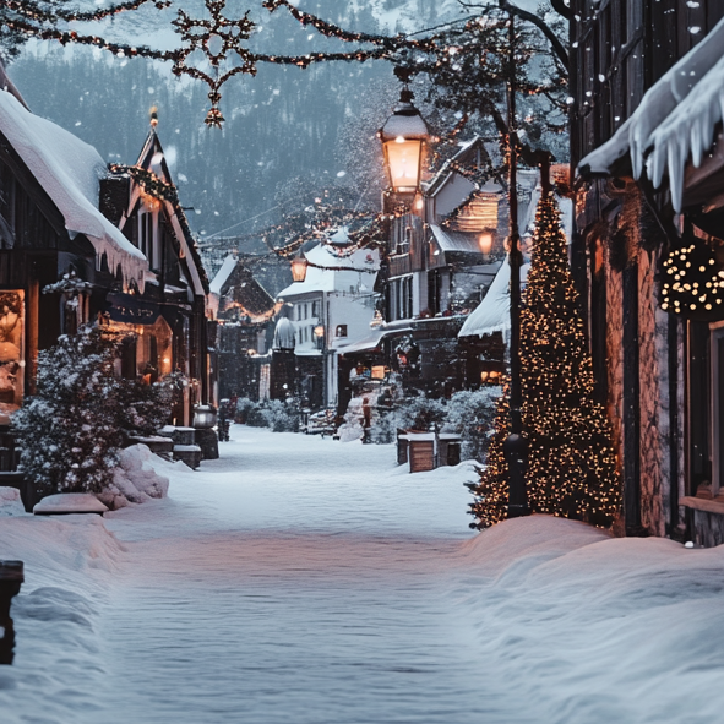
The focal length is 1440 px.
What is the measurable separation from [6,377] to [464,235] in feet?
94.8

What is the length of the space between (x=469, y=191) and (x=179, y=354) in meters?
15.1

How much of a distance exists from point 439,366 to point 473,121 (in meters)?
11.3

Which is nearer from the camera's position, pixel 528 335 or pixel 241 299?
pixel 528 335

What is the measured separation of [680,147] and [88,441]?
13.1 meters

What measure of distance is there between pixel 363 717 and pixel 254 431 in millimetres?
55654

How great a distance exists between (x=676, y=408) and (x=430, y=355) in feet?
118

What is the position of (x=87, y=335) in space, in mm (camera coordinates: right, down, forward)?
(-3871, -377, 20139)

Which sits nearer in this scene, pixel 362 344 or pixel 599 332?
pixel 599 332

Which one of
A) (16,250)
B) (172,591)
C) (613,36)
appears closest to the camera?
(172,591)

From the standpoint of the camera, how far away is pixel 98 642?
9.87 meters

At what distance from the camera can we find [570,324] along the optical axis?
17.2 meters

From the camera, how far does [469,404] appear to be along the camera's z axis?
3341cm

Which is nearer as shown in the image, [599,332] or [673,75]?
[673,75]

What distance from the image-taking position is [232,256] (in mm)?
60739

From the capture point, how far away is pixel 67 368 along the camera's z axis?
1960 centimetres

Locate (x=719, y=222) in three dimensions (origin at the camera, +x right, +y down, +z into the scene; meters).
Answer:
(2.73, -1.07, 11.08)

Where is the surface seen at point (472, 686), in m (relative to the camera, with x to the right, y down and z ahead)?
(0.65, 1.91, 8.66)

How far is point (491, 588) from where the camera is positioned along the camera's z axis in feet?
41.3

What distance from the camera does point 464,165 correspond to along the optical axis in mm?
48858

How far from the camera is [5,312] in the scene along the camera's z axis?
2504cm

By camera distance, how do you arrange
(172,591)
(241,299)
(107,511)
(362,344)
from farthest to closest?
(241,299) → (362,344) → (107,511) → (172,591)

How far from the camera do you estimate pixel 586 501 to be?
55.0 feet
